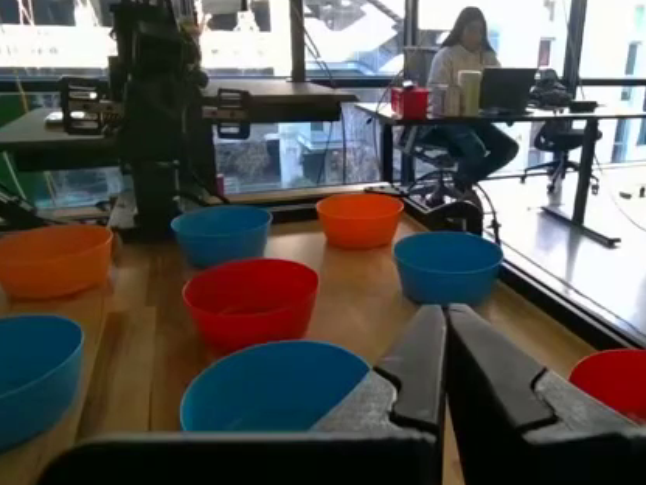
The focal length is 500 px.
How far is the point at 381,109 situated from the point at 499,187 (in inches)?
68.23

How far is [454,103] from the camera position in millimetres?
2668

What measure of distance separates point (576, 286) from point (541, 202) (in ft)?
4.700

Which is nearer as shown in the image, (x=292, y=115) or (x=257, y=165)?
(x=292, y=115)

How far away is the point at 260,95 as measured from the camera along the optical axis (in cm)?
125.1

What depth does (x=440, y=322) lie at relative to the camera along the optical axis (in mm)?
93

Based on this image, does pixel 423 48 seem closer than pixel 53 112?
No

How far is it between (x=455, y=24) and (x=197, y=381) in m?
3.533

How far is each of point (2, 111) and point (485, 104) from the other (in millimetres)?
2846

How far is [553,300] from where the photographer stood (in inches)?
18.59

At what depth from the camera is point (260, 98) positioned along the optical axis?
4.085 feet

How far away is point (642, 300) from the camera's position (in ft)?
7.416

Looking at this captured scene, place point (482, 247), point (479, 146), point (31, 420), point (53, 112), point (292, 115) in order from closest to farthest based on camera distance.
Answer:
point (31, 420), point (482, 247), point (292, 115), point (53, 112), point (479, 146)

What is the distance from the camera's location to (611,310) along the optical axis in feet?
7.228

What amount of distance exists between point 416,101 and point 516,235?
45.38 inches

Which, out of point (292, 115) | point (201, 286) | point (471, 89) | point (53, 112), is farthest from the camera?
point (471, 89)

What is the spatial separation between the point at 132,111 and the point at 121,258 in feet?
0.627

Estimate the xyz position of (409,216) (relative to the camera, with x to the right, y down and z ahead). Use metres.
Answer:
(0.137, -0.040, 0.783)

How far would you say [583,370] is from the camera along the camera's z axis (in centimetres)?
32.3

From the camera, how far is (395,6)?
352.3 centimetres

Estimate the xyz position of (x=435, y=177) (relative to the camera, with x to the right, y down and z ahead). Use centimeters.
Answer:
(78.9, -45.0, 344.9)

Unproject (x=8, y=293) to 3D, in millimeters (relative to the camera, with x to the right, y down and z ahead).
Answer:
(-321, 52, 575)

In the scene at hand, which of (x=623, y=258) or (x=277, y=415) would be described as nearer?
(x=277, y=415)
